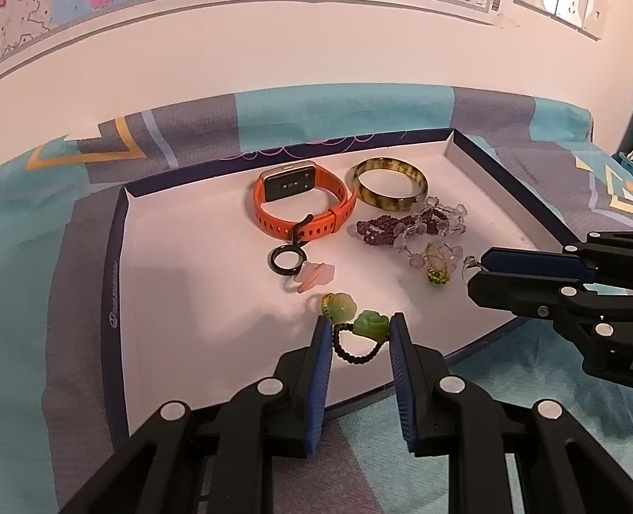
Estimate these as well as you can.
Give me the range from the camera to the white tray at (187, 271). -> I'd estimate 0.192 meters.
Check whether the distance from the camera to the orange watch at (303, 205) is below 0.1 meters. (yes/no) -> no
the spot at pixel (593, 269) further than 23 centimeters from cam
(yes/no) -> no
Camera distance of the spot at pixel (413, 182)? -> Approximately 0.261 meters.
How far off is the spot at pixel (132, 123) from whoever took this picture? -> Estimated at 0.254 meters.
